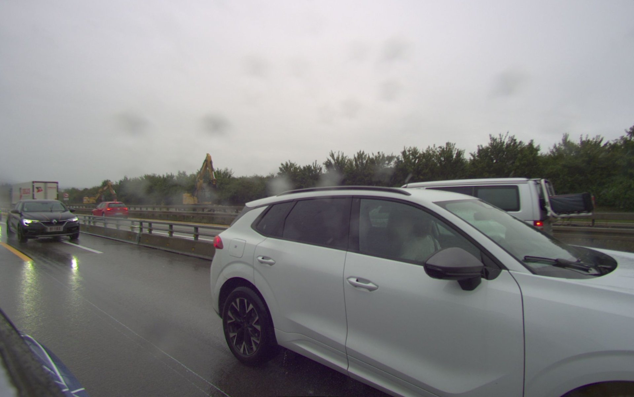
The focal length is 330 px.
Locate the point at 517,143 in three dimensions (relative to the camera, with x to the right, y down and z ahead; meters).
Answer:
(20.82, -5.32, 33.30)

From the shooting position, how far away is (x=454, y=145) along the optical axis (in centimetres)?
3819

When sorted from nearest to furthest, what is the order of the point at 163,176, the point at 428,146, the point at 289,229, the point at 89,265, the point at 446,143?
the point at 289,229 < the point at 89,265 < the point at 446,143 < the point at 428,146 < the point at 163,176

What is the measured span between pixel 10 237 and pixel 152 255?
7403 millimetres

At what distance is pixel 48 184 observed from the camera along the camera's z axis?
1613 inches

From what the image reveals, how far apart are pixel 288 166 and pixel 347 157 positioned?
11850 mm

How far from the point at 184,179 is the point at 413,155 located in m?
55.6

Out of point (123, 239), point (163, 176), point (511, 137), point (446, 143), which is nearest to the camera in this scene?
point (123, 239)

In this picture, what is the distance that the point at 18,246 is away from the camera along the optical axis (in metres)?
10.9

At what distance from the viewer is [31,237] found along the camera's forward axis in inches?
489

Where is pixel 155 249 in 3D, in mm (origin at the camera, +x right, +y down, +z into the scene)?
(-4992, 1596, 10473)

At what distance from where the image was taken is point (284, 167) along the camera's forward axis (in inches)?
2168

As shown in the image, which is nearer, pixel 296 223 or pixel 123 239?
pixel 296 223

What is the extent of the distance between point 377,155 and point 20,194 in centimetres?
4925

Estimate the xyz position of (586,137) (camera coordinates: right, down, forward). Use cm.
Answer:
(2468, -527, 2966)

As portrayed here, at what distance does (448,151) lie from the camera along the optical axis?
3775cm

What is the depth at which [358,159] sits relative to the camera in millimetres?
45811

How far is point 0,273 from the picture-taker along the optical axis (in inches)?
272

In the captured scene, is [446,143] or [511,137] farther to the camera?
[446,143]

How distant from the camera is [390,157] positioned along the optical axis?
43.0m

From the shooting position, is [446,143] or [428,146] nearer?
[446,143]

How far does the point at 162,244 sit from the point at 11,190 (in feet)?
188

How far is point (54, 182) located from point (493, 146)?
51.9 metres
